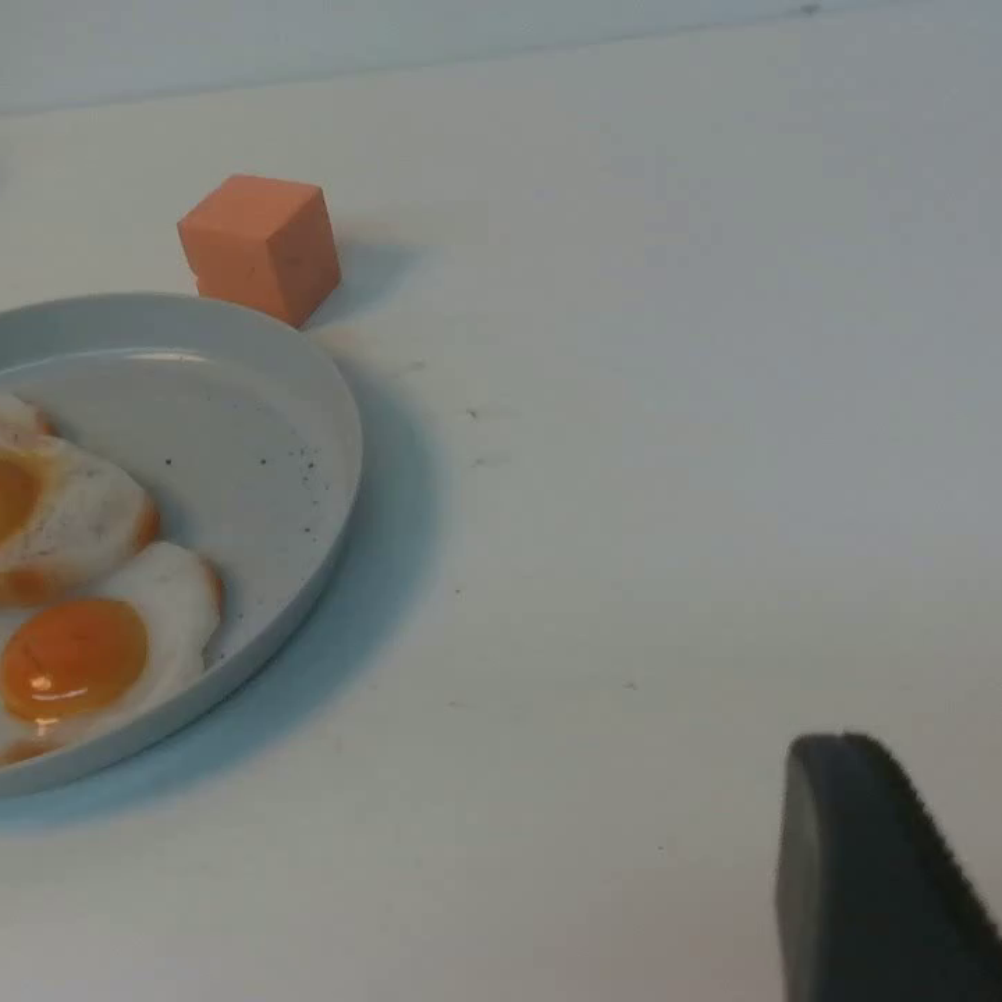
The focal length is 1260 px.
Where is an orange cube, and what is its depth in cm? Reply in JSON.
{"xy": [255, 231], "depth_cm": 42.7}
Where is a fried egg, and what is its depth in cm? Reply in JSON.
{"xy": [14, 679], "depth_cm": 31.7}
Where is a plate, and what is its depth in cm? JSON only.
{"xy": [174, 380], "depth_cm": 41.8}
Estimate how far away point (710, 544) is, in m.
0.353
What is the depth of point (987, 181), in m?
0.473
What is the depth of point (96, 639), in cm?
32.5
